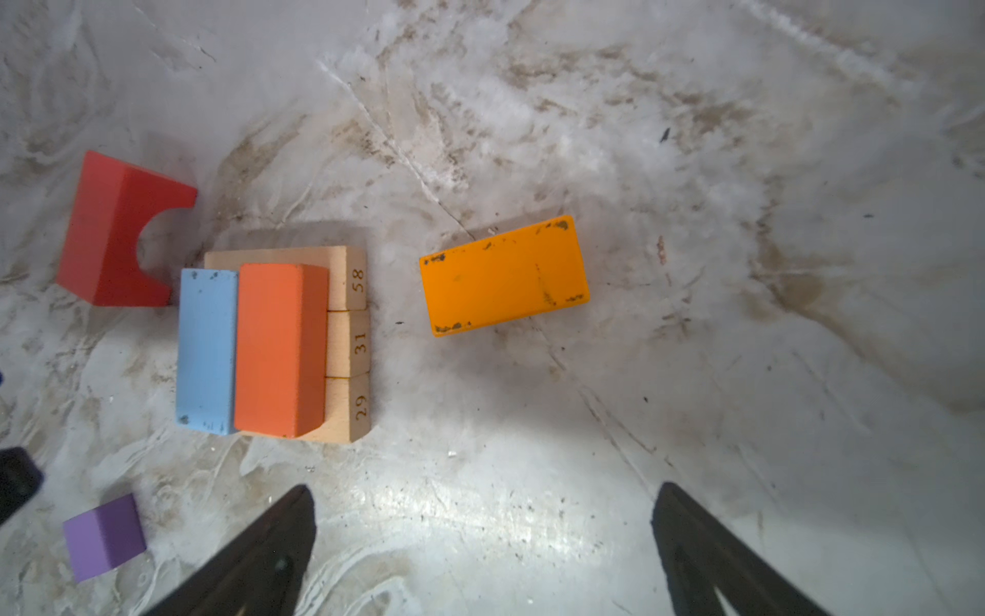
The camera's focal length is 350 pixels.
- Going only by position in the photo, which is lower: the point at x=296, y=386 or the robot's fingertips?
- The robot's fingertips are lower in the photo.
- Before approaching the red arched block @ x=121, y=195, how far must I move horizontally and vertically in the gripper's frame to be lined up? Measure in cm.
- To center the red arched block @ x=121, y=195 on the tool axis, the gripper moves 15.6 cm to the left and 6.0 cm up.
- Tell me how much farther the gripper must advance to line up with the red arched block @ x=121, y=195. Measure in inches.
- Something like 3.7 in.
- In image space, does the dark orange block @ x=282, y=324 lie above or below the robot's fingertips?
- The dark orange block @ x=282, y=324 appears above the robot's fingertips in the shot.
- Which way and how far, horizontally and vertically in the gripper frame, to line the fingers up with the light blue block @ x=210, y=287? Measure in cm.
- To line the gripper up with the light blue block @ x=210, y=287 in its own frame, it should move 10.7 cm to the left and 3.2 cm up.
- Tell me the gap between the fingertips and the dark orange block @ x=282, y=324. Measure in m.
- About 0.093 m from the dark orange block @ x=282, y=324.
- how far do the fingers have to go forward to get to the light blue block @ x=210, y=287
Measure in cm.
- Approx. 6.5 cm.
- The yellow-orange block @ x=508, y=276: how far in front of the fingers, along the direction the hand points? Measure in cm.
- Still 5.0 cm.
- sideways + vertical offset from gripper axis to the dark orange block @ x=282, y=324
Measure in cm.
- To center the dark orange block @ x=282, y=324 on the tool axis, the gripper moves 7.4 cm to the left and 2.4 cm up.
